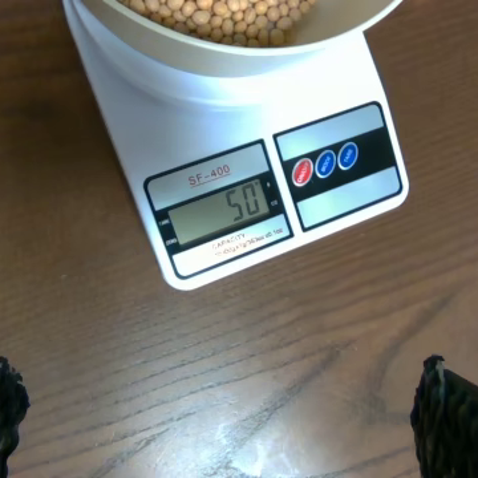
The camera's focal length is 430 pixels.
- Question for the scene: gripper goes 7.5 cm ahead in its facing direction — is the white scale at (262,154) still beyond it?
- yes
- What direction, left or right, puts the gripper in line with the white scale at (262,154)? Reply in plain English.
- With the gripper as reference, the white scale at (262,154) sits to the right.
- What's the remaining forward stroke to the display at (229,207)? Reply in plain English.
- The display at (229,207) lies ahead of the gripper tips, along the gripper axis, by 0.139 m.
